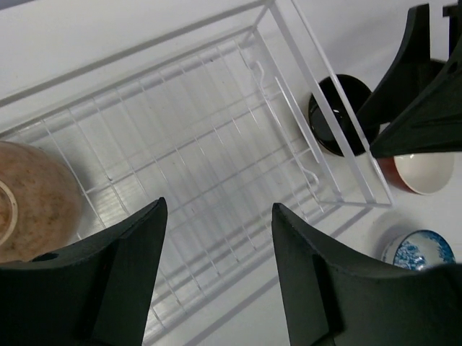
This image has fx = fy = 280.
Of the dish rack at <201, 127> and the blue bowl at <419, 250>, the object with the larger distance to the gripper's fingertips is the blue bowl.
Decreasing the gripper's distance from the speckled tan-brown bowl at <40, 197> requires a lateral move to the left.
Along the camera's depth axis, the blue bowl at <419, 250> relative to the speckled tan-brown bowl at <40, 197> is farther.
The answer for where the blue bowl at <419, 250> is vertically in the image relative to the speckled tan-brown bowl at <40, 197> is down.
